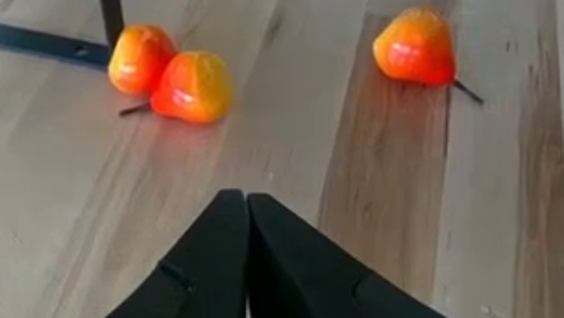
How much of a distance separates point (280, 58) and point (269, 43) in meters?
0.011

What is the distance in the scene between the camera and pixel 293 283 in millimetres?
74

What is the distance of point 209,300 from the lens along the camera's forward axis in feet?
0.220

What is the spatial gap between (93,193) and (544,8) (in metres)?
0.233

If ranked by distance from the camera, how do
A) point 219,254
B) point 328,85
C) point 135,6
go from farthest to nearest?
point 135,6 > point 328,85 > point 219,254

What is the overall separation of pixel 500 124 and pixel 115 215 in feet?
0.533

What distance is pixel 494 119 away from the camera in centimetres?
26.6

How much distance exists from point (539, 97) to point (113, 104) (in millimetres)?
185

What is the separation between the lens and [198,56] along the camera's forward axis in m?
0.242

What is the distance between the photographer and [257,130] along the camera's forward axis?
255 millimetres

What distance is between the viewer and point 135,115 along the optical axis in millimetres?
256

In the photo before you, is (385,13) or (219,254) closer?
(219,254)

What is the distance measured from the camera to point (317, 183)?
0.241 m

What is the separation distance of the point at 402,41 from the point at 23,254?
0.176 metres

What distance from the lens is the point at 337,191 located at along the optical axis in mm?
240

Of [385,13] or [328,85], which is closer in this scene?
[328,85]

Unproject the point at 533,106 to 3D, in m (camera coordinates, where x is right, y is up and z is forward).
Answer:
(0.105, 0.023, 0.271)

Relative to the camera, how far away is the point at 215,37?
0.941 feet

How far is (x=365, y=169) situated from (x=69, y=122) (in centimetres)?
12.6

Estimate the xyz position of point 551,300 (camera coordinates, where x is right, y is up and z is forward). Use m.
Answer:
(0.089, -0.047, 0.220)

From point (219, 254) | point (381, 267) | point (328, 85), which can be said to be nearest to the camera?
point (219, 254)

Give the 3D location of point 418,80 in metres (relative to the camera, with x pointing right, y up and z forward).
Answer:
(0.057, 0.034, 0.268)

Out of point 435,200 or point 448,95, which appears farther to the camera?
point 448,95
